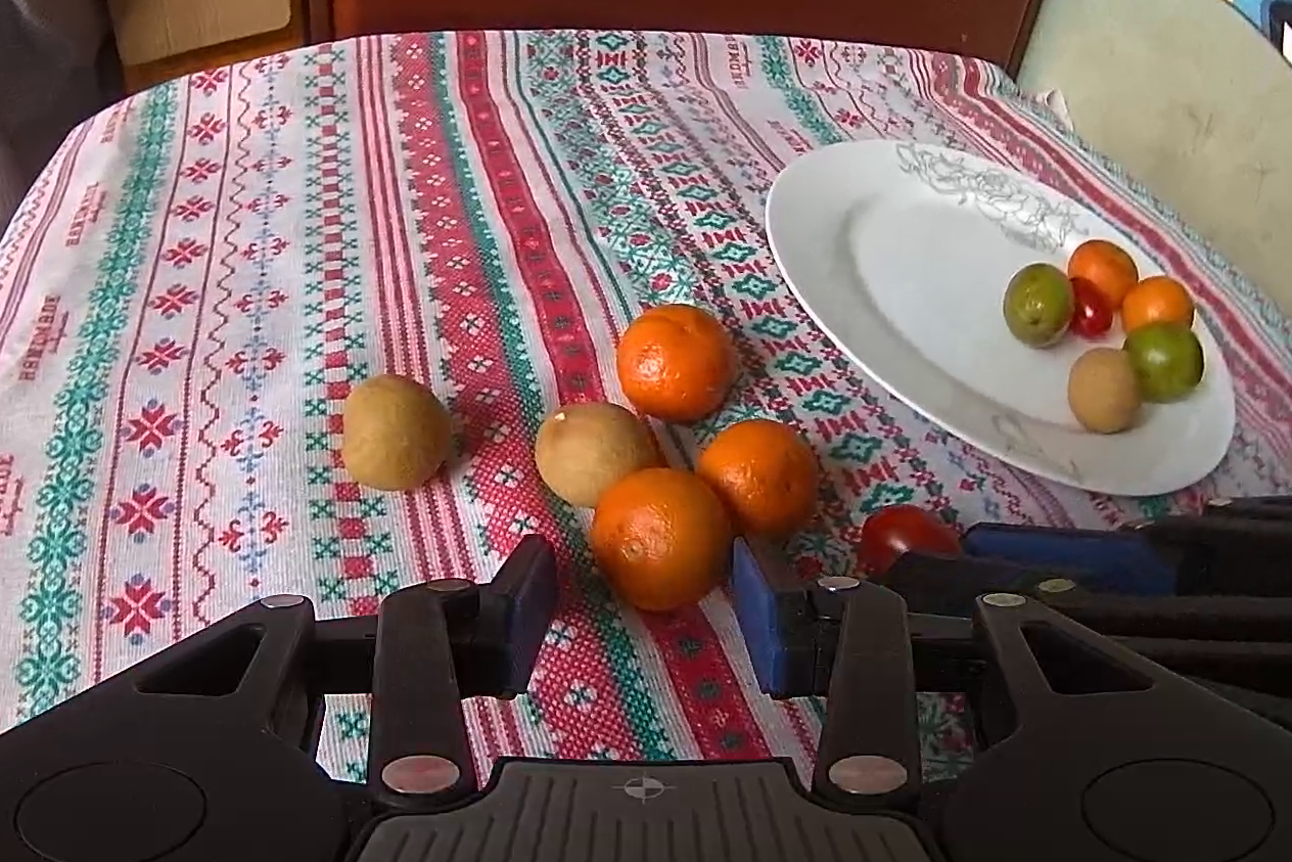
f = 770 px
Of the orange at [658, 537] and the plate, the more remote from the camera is the plate.
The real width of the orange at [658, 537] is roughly 3.0 cm.
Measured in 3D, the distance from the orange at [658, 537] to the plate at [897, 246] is 18.0 cm.
